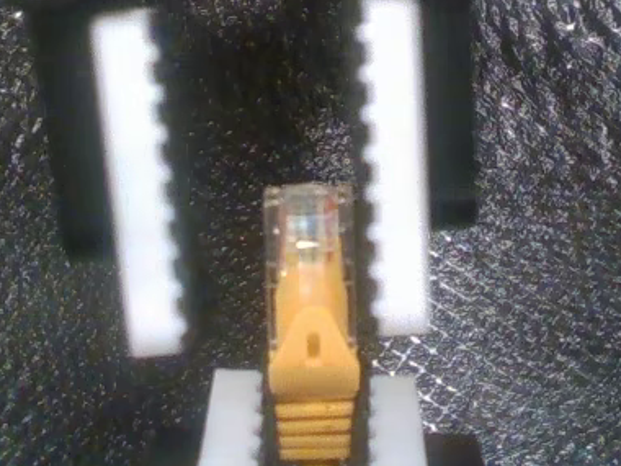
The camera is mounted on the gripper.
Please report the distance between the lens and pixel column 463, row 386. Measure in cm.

~43.3 cm.

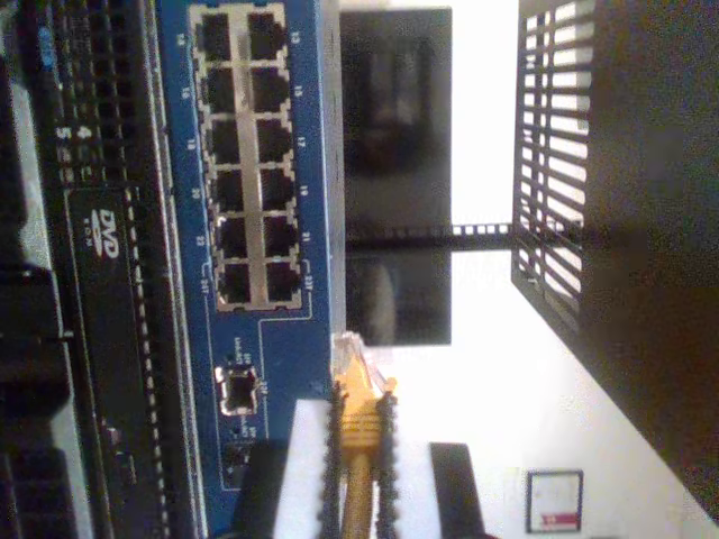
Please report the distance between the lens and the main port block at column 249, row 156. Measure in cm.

~19.9 cm.

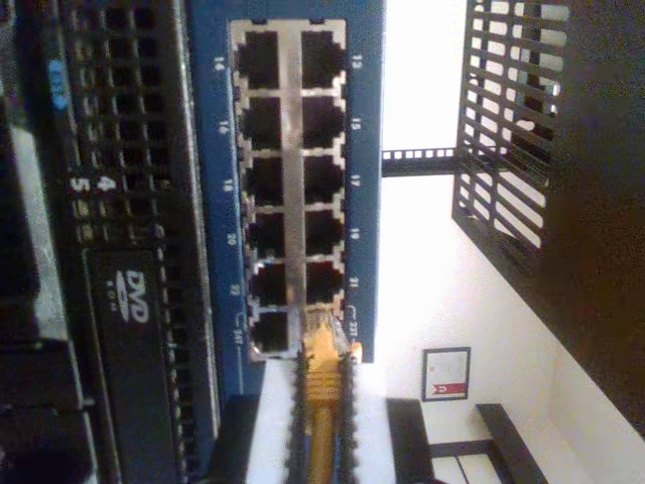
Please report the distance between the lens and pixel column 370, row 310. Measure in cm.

~16.7 cm.

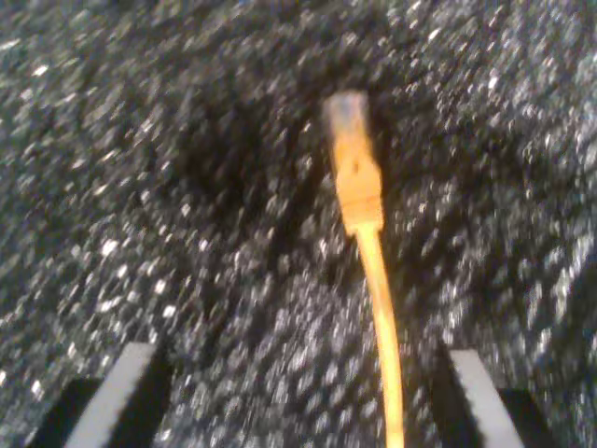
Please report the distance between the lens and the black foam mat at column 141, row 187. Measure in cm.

~17.0 cm.

